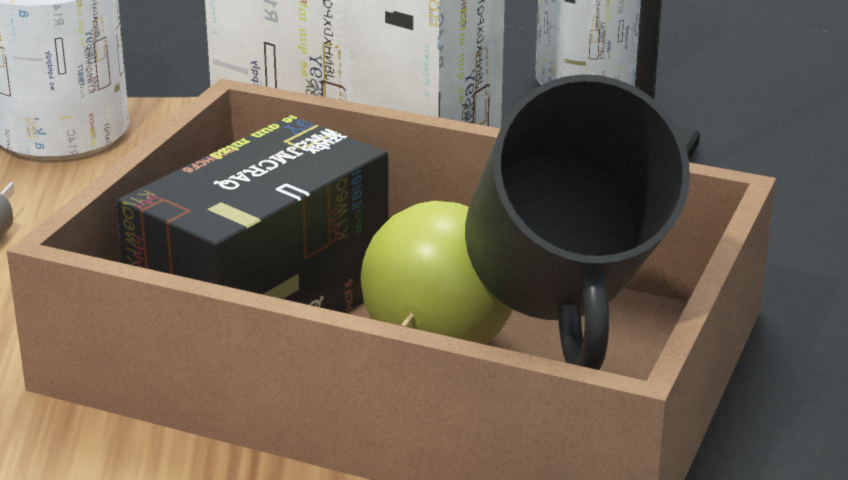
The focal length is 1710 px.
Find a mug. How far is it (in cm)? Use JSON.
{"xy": [577, 198], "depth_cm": 77.9}
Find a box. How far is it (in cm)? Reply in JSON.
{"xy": [266, 216], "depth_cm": 77.3}
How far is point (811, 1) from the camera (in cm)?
121.7
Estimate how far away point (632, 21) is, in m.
1.047
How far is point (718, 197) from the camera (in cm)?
82.4
